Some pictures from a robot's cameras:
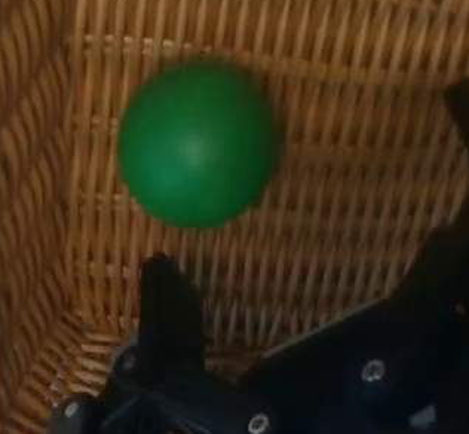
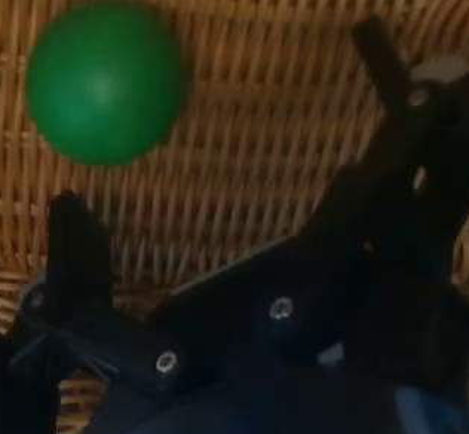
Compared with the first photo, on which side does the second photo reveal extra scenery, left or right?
right
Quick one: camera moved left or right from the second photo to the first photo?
left
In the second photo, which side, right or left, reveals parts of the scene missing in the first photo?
right
